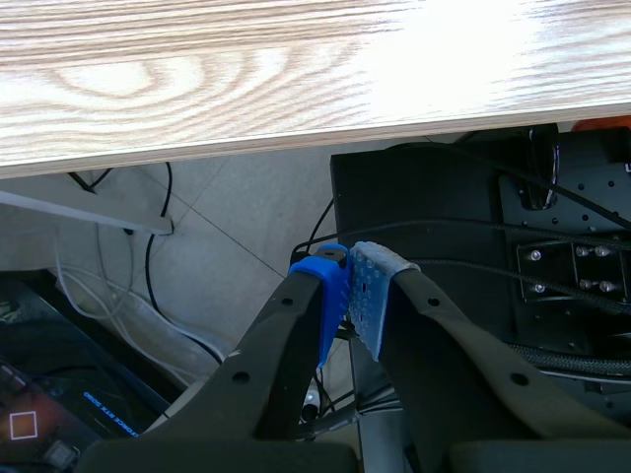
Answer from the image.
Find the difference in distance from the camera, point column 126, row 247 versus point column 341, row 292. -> 74.0cm
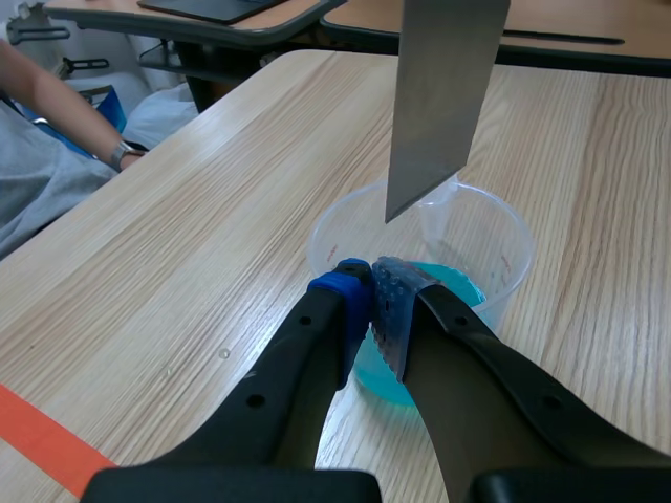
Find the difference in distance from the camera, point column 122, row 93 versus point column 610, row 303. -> 162.8cm
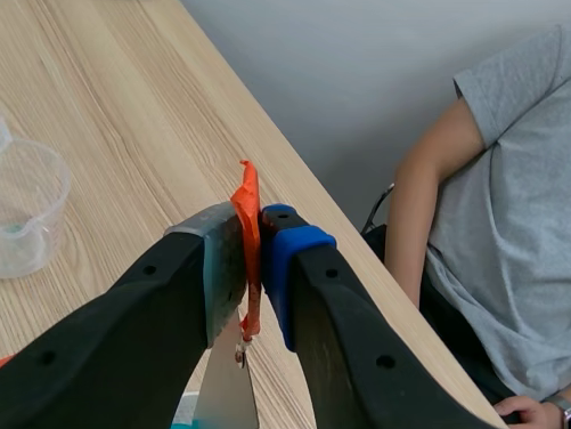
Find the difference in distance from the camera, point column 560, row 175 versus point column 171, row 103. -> 8.6cm
